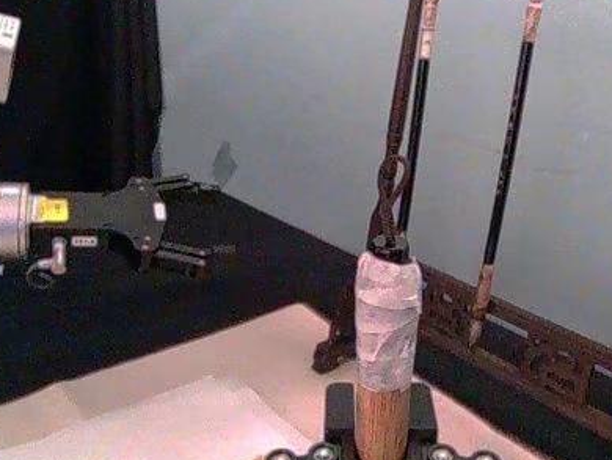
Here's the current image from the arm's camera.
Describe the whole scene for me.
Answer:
A gripper at the bottom edge holds an upright wooden handle with a whitish wrapping and a dark loop at its top. Behind it, dark-shafted brushes hang from a carved wooden rack in front of a pale blue-grey wall. On the left, another robot arm with a black gripper reaches in over a black surface, with white paper on a light surface below.
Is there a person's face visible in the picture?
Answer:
No, there is no person's face in view.
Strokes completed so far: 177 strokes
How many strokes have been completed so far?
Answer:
177 strokes have been completed so far.
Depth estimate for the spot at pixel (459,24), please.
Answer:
60.6 cm
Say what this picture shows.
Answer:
A robot's gripper holds a wrapped wooden handle upright, with brushes on a wooden rack behind it and a second robot arm on the left.
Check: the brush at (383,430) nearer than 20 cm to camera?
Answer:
yes
